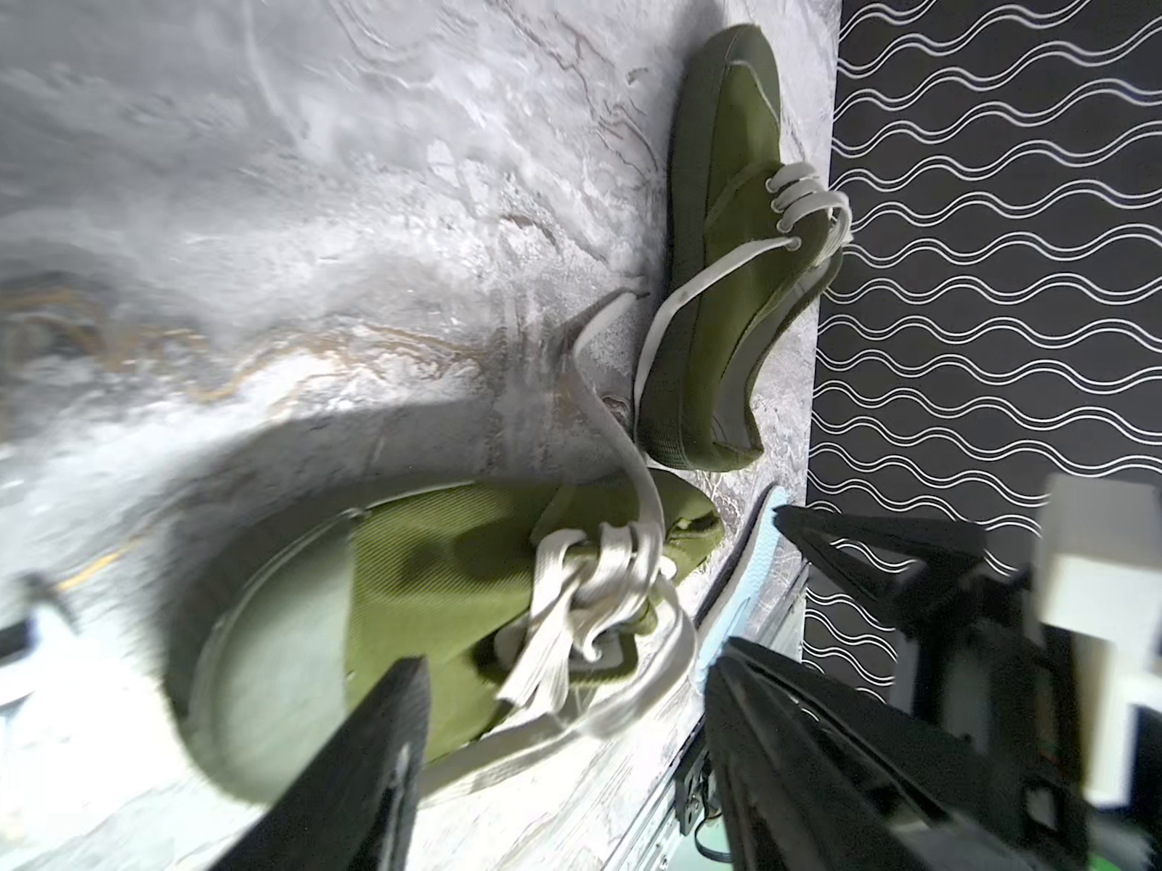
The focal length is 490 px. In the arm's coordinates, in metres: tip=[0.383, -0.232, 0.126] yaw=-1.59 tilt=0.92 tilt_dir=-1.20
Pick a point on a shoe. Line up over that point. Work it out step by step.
Shoe: at (428, 574)
Going straight down, the gripper lands at: (354, 558)
Error right in the picture ≈ 0.019 m
Error up in the picture ≈ -0.010 m
Picture right, in the arm's axes = (cos(yaw), sin(yaw)) = (cos(-1.59), sin(-1.59)) = (-0.019, -1.000)
Picture up, in the arm's axes = (-sin(yaw), cos(yaw)) = (1.000, -0.019)
Move = error right × picture right + error up × picture up = 0.019 × (-0.019, -1.000) + (-0.010) × (1.000, -0.019) = (-0.010, -0.019) m
Target = tip + move = (0.383, -0.232) + (-0.010, -0.019) = (0.373, -0.251) m
Length of the move = √((-0.010)² + (-0.019)²) = 0.021 m
Lined up before moving (within 0.02 m)? 0.021 ≥ 0.02, so no
